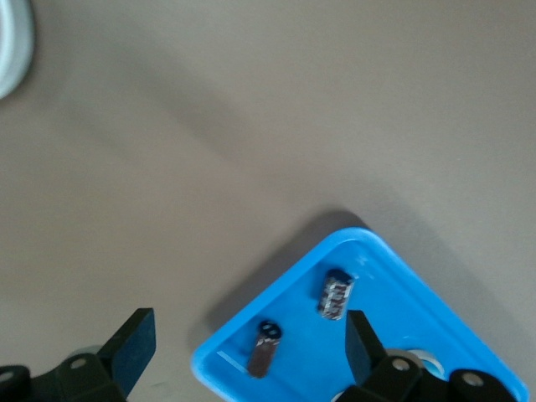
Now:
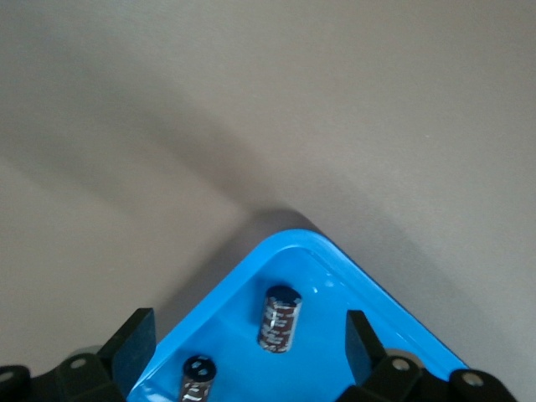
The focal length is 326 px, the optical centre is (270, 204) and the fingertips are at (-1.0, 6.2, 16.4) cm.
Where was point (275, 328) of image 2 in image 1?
[333, 301]
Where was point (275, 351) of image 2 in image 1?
[330, 318]
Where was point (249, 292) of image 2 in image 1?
[312, 274]
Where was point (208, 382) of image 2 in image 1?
[277, 340]
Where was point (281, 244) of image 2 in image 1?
[341, 238]
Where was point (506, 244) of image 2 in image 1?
[518, 245]
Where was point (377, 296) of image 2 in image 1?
[413, 281]
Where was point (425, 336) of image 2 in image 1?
[450, 313]
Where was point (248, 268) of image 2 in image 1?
[313, 257]
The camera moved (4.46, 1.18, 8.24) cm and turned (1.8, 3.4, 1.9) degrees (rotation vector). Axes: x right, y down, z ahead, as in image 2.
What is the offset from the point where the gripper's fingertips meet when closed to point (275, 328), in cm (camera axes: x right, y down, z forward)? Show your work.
In image 1: (333, 301)
Lens distortion: small
Corrected for the turn = (333, 301) rotated by (-1.8, -3.4, -1.9) degrees = (317, 309)
Parallax in x = 317 - 275 = 42 px
Pixels from centre = 317 - 270 = 47 px
Depth = (focal length · move right - pixels from centre · move ahead) / parallax = (326 · 4.46 - 47 · 8.24) / 42 = (1453.96 - 387.28) / 42 = 1066.68 / 42 = 25.4 cm
Right of the camera = (x - centre x) · depth / focal length = (275 - 270) · 25.4 / 326 = 0.4 cm
Down from the camera = (y - centre y) · depth / focal length = (328 - 204) · 25.4 / 326 = 9.7 cm
Offset = (right, down, depth) - fingertips = (0.4, 9.7, 25.4) - (-1.0, 6.2, 16.4) = (1.4, 3.5, 9.0) cm
Between the fingers? no
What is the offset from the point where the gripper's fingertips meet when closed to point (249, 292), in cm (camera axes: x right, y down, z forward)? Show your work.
In image 1: (312, 274)
Lens distortion: small
Corrected for the turn = (312, 274) rotated by (-1.8, -3.4, -1.9) degrees = (295, 283)
Parallax in x = 295 - 249 = 46 px
Pixels from centre = 295 - 270 = 25 px
Depth = (focal length · move right - pixels from centre · move ahead) / parallax = (326 · 4.46 - 25 · 8.24) / 46 = (1453.96 - 206) / 46 = 1247.96 / 46 = 27.1 cm
Right of the camera = (x - centre x) · depth / focal length = (249 - 270) · 27.1 / 326 = -1.7 cm
Down from the camera = (y - centre y) · depth / focal length = (292 - 204) · 27.1 / 326 = 7.3 cm
Offset = (right, down, depth) - fingertips = (-1.7, 7.3, 27.1) - (-1.0, 6.2, 16.4) = (-0.7, 1.1, 10.7) cm
Between the fingers? no
